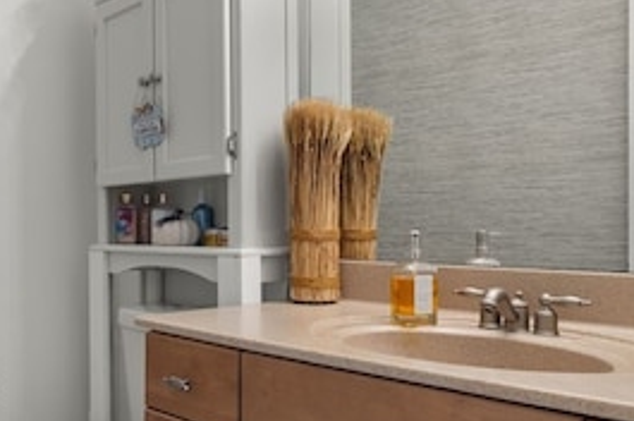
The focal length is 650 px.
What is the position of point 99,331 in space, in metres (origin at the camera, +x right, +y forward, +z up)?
(-0.67, 1.91, -0.37)

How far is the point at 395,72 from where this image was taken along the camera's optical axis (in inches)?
63.3

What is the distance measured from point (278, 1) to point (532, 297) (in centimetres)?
94

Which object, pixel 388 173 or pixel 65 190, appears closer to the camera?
pixel 388 173

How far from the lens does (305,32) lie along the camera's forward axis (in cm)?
175

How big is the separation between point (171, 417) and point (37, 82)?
1341 mm

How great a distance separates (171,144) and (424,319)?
0.84m

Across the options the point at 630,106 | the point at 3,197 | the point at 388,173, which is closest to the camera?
the point at 630,106

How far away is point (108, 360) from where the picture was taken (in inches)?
75.6

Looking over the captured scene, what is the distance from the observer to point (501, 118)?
1445mm

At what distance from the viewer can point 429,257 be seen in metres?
1.55

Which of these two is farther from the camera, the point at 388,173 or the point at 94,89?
the point at 94,89

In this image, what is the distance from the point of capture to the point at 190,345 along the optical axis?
1.18 metres

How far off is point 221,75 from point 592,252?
35.6 inches

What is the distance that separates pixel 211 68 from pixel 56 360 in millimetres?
1134

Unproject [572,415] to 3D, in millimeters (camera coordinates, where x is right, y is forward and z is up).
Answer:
(279, 777, -231)

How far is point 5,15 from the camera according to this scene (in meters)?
1.97

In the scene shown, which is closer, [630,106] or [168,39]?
[630,106]

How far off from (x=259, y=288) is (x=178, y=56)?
66 centimetres

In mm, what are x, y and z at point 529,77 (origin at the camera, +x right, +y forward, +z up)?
(415, 1411, 266)

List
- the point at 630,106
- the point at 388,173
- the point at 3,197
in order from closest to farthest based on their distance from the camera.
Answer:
the point at 630,106, the point at 388,173, the point at 3,197

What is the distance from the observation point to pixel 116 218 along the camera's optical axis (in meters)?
2.01

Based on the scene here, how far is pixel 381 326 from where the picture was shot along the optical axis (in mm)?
1324
